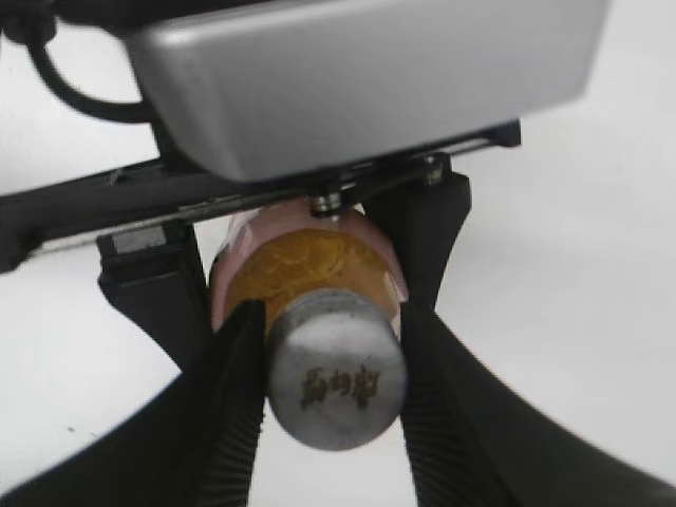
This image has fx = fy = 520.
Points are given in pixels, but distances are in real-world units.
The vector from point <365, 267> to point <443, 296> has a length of 0.213 metres.
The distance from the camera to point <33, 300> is 0.289 metres.
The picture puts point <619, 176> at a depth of 0.345 metres.
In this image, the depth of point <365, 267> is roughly 0.136 metres.
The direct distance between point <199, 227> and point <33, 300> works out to 0.097 metres.
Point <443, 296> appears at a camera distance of 0.338 metres.
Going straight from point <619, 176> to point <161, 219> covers 0.313 metres.
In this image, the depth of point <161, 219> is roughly 0.137 metres.
